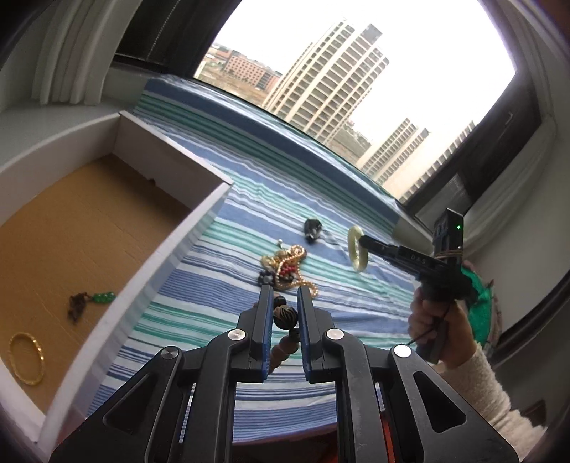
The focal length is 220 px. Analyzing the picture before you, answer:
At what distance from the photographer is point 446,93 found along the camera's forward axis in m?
0.690

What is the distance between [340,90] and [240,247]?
760 mm

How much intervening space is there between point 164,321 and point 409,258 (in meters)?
0.335

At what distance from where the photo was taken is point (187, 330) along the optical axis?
10.35 inches

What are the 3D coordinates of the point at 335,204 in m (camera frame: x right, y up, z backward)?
(0.206, 0.123, -0.856)

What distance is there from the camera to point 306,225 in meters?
0.592

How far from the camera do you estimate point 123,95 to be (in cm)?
47.4

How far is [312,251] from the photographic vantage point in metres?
0.561

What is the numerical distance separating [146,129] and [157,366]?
0.431m

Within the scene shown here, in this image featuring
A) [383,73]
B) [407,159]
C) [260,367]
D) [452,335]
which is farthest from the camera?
[407,159]

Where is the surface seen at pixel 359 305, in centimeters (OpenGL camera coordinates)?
(19.8, -17.9, -52.5)

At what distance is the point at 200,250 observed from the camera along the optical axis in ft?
1.201

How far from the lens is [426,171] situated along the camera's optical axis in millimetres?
1034

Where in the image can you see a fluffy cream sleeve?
(488, 395)

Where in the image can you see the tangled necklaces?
(288,270)

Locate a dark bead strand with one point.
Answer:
(285,317)

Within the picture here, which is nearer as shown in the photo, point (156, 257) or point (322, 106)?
point (156, 257)

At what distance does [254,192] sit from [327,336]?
543 millimetres

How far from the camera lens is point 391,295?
662 millimetres

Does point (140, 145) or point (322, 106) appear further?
point (322, 106)
